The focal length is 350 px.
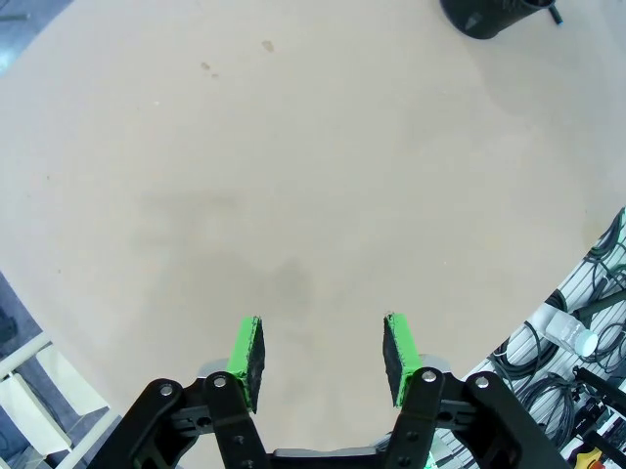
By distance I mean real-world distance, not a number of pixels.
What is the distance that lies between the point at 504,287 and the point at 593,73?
31.6cm

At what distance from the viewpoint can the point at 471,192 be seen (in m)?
0.33

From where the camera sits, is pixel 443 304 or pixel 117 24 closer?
pixel 117 24

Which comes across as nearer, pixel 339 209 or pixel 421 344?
pixel 339 209

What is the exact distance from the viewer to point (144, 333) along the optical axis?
0.32 meters

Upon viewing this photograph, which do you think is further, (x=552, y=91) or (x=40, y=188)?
(x=552, y=91)

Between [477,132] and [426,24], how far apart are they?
12.0 centimetres

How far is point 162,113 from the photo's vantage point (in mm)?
283

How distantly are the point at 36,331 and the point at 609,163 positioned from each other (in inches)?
66.31

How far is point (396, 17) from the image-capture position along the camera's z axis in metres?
0.29

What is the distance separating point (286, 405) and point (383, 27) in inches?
15.60

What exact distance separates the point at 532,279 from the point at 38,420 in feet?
4.21

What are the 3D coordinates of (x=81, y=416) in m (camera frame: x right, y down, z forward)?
(-0.970, 0.744, 1.129)

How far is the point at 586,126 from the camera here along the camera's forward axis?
33.3 centimetres

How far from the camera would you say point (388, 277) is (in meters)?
0.34

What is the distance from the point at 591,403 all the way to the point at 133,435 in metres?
0.93

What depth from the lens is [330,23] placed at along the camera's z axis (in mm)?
284

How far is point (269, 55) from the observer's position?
0.934ft

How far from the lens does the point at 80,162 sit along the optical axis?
0.919 ft

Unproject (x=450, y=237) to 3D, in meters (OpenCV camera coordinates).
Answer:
(0.138, -0.002, 0.336)

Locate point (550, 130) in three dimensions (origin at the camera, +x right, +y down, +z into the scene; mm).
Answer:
(272, -125, 328)
